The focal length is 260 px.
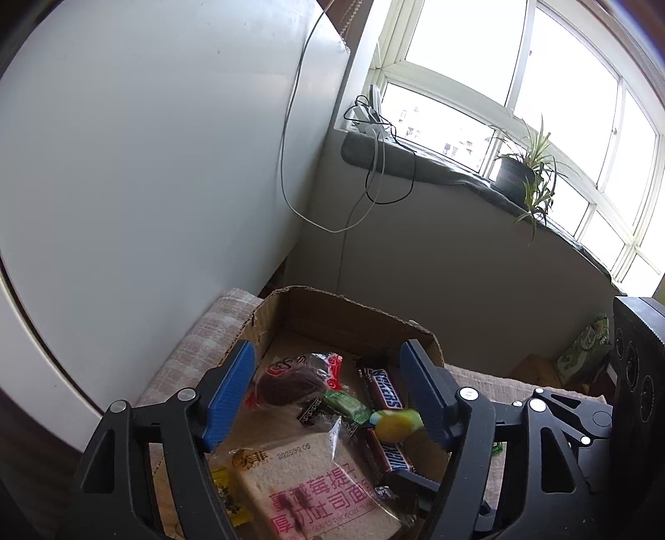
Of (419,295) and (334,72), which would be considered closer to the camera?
(334,72)

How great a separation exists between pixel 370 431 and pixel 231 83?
0.315 metres

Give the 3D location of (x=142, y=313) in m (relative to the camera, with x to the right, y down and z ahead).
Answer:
(-0.149, 0.030, 0.165)

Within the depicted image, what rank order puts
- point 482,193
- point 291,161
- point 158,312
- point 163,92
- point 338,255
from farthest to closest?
1. point 338,255
2. point 482,193
3. point 291,161
4. point 158,312
5. point 163,92

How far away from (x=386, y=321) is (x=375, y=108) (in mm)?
977

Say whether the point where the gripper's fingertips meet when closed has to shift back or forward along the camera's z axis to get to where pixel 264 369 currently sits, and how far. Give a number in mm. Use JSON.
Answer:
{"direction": "forward", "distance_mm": 94}

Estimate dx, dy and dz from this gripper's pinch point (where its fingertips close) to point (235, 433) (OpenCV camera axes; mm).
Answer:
(-75, 93, 39)

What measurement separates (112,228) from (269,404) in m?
0.168

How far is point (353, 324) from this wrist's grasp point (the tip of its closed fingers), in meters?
0.131

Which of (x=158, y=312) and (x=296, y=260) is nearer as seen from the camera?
(x=158, y=312)

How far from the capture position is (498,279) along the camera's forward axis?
2.030ft

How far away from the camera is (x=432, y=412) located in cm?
7.5

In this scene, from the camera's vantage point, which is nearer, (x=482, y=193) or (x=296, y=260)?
(x=482, y=193)

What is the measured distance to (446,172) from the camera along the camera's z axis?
20.59 inches

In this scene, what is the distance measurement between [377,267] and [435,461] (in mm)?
568

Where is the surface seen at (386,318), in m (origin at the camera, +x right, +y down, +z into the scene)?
(0.057, 0.042, 0.246)

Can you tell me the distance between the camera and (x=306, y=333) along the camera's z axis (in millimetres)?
273

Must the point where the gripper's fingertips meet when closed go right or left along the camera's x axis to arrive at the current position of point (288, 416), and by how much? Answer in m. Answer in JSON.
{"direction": "left", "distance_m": 0.034}

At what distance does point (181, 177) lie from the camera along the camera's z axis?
6.43 inches

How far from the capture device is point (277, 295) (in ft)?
0.774

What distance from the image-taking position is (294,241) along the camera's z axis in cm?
64.9

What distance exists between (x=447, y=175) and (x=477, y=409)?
0.589 m

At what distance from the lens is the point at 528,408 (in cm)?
6.0

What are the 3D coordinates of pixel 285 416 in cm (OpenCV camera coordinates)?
(-3.7, 12.0, 19.4)

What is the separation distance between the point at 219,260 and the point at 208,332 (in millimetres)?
86

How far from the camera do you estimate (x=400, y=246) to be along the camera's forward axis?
639mm

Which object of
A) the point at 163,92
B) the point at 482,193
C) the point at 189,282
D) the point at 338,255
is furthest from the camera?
the point at 338,255
